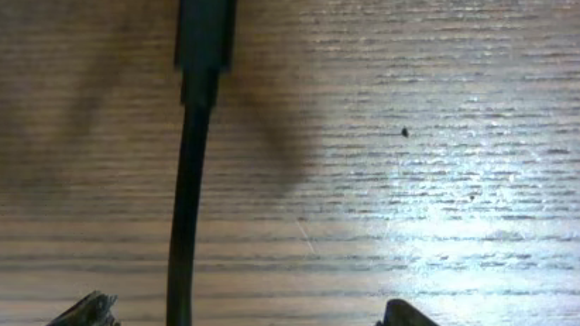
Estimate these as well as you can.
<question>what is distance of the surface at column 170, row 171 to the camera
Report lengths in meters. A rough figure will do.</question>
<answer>0.11 meters</answer>
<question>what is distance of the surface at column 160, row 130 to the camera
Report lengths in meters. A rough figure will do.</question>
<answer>0.10 meters</answer>
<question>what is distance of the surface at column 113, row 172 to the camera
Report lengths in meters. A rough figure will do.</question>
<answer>0.11 meters</answer>
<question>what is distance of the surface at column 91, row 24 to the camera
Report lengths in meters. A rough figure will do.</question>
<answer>0.09 meters</answer>
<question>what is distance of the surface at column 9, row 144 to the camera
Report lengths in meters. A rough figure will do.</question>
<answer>0.10 meters</answer>
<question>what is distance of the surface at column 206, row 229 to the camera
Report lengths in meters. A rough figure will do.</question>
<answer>0.12 meters</answer>
